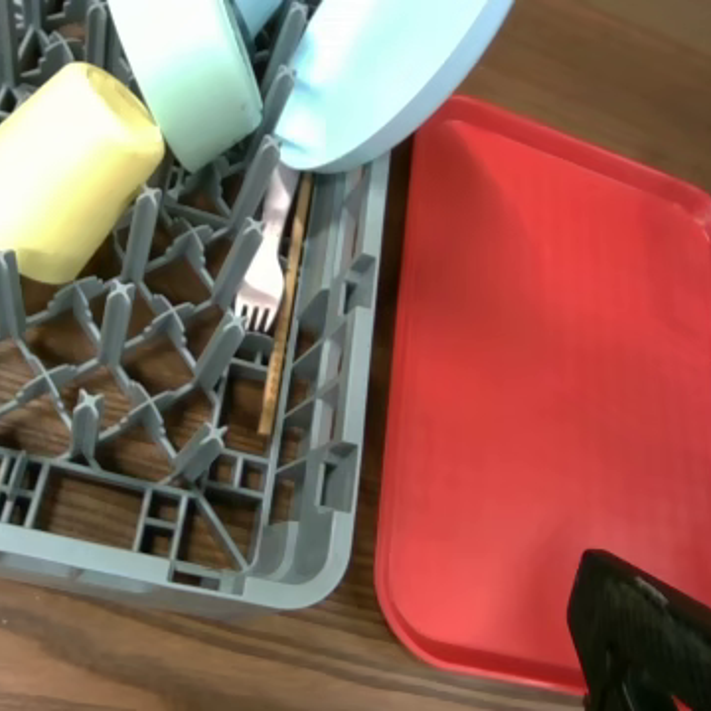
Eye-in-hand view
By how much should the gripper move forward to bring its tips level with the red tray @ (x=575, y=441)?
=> 28.9 centimetres
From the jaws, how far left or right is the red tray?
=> Right: 20.9 centimetres
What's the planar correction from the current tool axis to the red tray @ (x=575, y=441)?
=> Right: 20.9 centimetres and down: 16.6 centimetres
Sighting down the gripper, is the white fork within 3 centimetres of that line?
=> No
